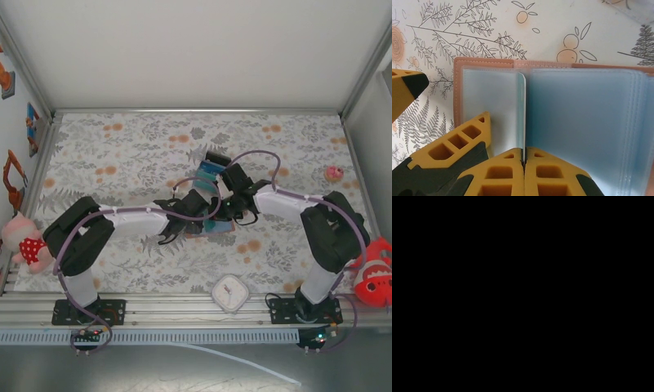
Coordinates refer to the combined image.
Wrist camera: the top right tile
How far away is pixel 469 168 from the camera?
91 millimetres

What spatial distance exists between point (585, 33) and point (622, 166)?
8.3 cm

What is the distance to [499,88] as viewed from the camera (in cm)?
12.9

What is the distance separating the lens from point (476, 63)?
139 millimetres

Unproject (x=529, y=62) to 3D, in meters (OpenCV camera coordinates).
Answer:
(0.004, -0.025, 0.116)

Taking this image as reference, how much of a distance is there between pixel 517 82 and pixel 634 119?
0.077 m

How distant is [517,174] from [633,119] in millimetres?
72

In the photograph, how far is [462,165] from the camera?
0.280 feet

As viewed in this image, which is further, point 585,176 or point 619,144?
point 619,144

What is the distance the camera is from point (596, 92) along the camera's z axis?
0.096 m

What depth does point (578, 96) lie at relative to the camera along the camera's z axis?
10.1 cm

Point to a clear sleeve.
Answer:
[521,115]

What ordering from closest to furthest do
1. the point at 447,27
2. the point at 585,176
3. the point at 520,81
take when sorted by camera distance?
1. the point at 585,176
2. the point at 520,81
3. the point at 447,27

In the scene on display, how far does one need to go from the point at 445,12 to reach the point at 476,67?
0.200ft

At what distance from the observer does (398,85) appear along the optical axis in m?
0.143

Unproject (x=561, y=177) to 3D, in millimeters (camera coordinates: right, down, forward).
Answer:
(16, 33, 65)

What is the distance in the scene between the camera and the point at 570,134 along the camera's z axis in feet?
0.352
